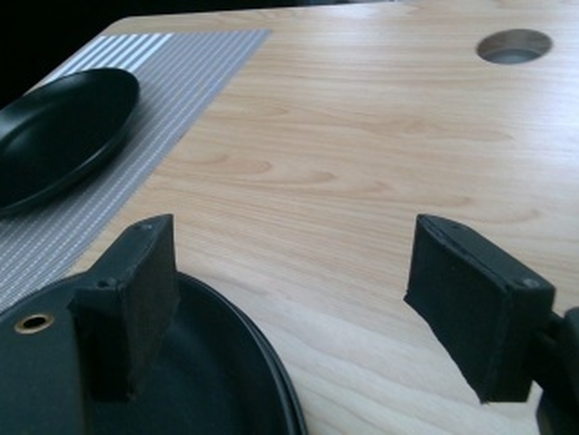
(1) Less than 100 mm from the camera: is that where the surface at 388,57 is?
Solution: no
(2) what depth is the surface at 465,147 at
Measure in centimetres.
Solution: 26.1
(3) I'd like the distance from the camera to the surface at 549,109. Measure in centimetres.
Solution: 26.5
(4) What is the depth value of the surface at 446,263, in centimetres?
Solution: 8.6
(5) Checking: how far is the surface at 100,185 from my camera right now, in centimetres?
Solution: 32.9
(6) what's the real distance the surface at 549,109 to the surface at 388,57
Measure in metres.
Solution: 0.137
